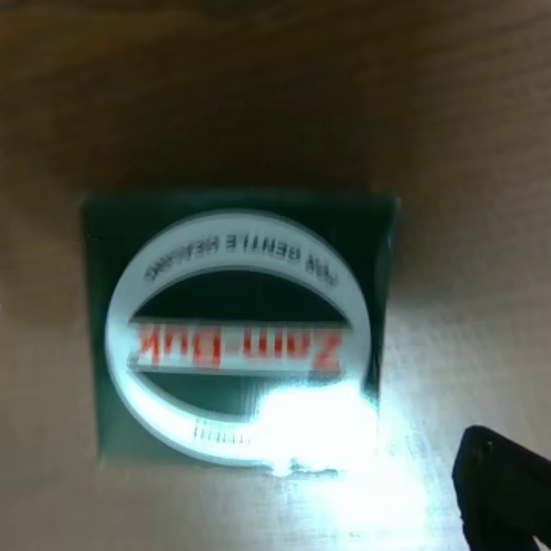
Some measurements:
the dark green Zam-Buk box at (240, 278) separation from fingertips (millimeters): 35
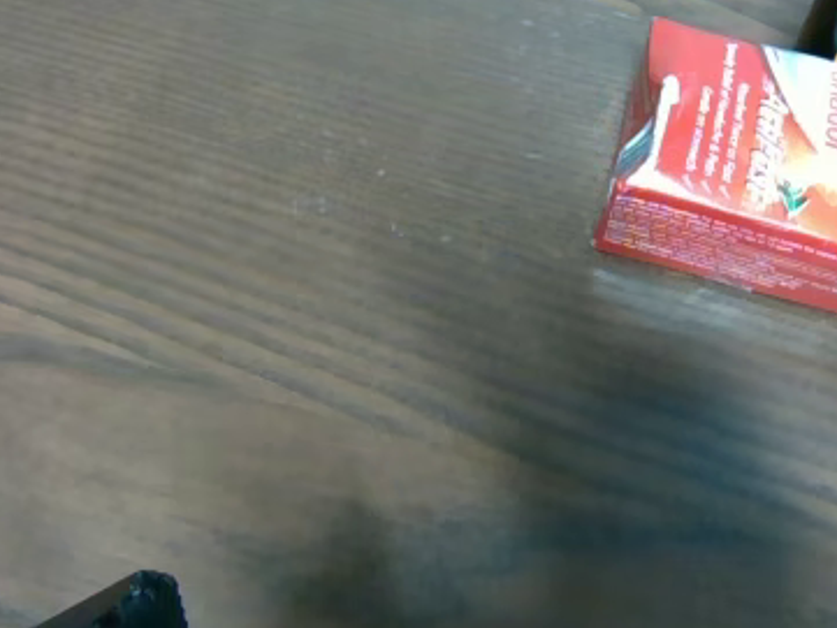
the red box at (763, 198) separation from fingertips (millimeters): 140
